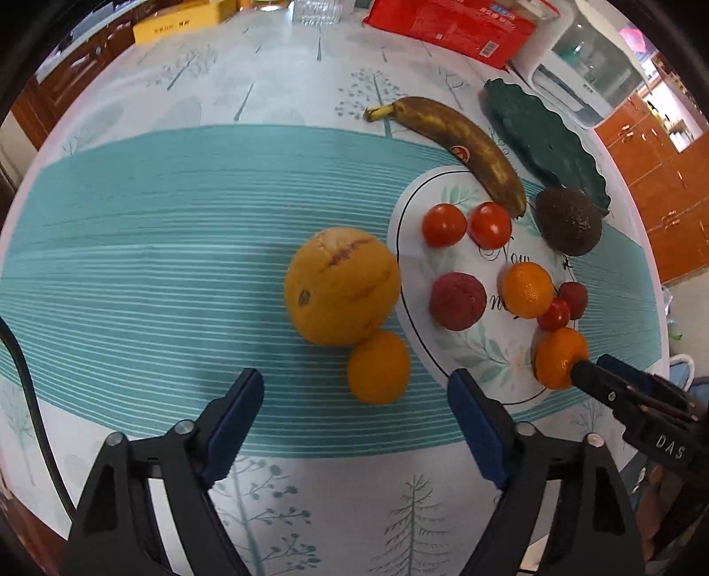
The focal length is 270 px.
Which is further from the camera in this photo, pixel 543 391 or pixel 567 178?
pixel 567 178

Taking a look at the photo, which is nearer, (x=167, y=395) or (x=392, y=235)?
(x=167, y=395)

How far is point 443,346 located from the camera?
0.160 m

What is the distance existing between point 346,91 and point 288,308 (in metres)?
0.223

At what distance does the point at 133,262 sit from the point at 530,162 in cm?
39.2

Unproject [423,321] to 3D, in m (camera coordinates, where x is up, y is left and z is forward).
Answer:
(-0.013, -0.043, 0.162)

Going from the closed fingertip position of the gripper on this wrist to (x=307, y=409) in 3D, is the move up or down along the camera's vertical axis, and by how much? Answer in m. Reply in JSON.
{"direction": "down", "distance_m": 0.023}

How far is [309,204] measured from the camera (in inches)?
6.52

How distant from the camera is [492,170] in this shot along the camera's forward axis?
18.2 centimetres

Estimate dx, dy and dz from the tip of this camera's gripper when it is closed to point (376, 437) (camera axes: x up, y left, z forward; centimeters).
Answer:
(-4.3, -1.4, 0.8)

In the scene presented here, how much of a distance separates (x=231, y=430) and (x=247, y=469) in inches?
2.71

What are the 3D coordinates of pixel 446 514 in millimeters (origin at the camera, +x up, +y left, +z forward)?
(-143, -62, 133)

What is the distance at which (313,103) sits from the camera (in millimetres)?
193

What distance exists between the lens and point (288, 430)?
131mm

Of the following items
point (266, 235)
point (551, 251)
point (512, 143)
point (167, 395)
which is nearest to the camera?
point (167, 395)

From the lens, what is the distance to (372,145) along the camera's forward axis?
190 mm

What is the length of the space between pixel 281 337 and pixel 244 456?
0.071 meters

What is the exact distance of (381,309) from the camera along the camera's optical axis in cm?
11.3

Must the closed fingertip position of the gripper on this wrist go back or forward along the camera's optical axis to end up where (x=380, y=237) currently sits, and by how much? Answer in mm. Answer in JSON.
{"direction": "forward", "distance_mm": 39}

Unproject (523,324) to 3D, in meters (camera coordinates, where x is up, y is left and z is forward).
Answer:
(-0.019, -0.131, 0.179)

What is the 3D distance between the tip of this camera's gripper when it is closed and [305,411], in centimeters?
3.5

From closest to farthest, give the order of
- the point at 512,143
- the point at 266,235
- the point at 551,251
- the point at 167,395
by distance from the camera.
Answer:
the point at 167,395 → the point at 266,235 → the point at 551,251 → the point at 512,143

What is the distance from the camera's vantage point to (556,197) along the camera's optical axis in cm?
17.8

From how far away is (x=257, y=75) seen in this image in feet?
0.633

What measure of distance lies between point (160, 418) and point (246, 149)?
0.616 feet

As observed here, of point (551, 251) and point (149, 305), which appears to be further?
point (551, 251)

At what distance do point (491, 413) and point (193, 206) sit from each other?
19.3 cm
